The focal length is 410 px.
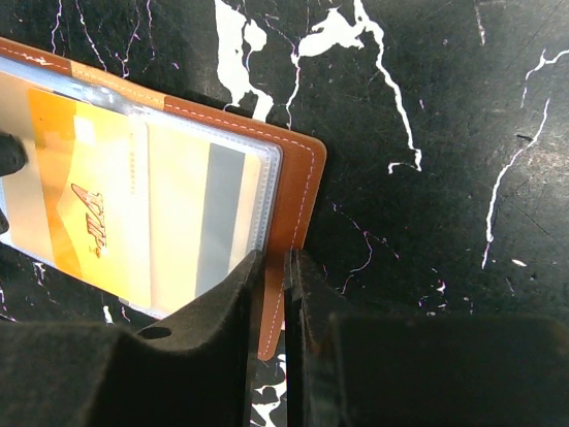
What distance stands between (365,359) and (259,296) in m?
0.12

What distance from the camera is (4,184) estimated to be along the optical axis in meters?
0.18

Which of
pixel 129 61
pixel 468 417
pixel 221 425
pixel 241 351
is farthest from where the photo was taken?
pixel 129 61

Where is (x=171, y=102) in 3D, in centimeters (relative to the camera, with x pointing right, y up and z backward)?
(-3.9, 3.8, -14.0)

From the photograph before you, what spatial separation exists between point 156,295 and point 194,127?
83 mm

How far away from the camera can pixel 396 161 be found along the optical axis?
124 mm

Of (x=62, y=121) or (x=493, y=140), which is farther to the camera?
(x=62, y=121)

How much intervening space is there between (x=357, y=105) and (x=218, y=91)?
47 millimetres

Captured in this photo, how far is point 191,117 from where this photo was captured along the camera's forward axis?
139mm

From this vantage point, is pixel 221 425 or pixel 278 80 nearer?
pixel 221 425

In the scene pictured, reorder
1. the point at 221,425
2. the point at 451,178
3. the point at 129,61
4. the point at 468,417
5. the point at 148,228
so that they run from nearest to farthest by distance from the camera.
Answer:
the point at 468,417 → the point at 221,425 → the point at 451,178 → the point at 129,61 → the point at 148,228

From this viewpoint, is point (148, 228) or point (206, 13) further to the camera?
point (148, 228)

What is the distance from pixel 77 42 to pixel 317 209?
10.5 cm

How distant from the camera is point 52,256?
0.655ft

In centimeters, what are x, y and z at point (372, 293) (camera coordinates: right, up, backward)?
(3.2, -2.9, -14.8)

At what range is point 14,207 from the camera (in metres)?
0.19

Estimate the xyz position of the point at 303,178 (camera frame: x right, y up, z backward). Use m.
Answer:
(0.006, 0.012, -0.136)

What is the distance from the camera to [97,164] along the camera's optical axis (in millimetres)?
159

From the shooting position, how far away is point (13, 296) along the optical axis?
0.788 ft

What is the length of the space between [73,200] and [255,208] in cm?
8.4

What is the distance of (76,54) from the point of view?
0.487 feet

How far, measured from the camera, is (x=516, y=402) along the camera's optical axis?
29 mm

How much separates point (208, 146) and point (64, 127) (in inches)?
2.45
